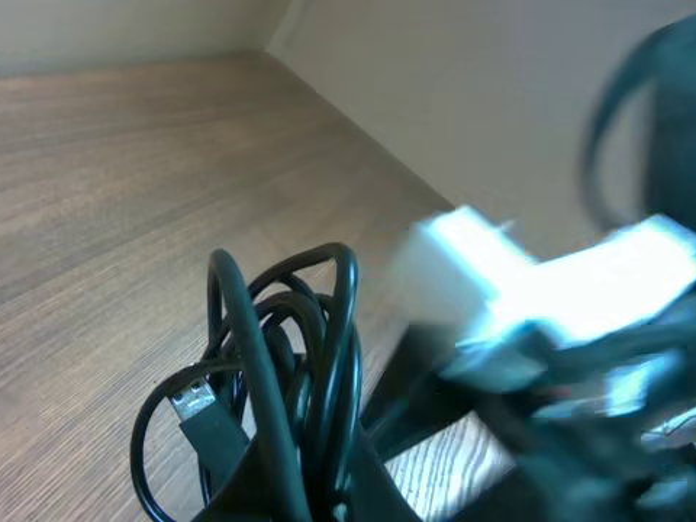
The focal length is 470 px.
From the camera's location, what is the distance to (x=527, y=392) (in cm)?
15.1

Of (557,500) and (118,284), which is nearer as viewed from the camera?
(557,500)

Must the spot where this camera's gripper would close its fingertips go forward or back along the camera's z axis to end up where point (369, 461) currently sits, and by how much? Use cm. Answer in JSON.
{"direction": "back", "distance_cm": 2.6}

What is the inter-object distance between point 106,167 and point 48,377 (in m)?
0.240

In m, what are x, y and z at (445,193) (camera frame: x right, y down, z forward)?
(0.190, -0.132, 0.937)

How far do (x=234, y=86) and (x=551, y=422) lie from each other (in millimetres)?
726

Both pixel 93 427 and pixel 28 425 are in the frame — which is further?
pixel 93 427

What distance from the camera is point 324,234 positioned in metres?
0.607

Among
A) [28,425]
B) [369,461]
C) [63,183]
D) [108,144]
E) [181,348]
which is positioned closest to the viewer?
[369,461]

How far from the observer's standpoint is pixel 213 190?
53.5cm

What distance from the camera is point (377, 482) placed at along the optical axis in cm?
6.4

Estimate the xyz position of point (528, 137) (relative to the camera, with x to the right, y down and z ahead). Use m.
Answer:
(0.316, -0.219, 0.849)

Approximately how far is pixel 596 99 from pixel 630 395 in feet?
2.524

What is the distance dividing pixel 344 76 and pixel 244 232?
52.4 centimetres

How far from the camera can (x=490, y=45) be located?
0.813 metres

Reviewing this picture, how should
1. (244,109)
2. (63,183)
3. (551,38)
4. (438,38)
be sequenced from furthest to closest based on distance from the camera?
(438,38) → (551,38) → (244,109) → (63,183)

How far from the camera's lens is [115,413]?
310mm

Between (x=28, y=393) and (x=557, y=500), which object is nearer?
(x=557, y=500)

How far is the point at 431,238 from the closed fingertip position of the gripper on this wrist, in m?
0.058

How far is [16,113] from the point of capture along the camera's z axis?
43.7 centimetres

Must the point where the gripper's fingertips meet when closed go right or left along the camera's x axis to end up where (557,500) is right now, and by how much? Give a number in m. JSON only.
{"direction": "right", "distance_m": 0.066}

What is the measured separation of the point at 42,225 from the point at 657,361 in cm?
41.9

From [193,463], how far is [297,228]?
323 millimetres

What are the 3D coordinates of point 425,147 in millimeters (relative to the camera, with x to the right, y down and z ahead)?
(147, -219, 915)

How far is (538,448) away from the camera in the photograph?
0.468 feet

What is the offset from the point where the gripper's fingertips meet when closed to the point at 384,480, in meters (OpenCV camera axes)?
(0.012, -0.004, -0.031)

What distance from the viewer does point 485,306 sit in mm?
116
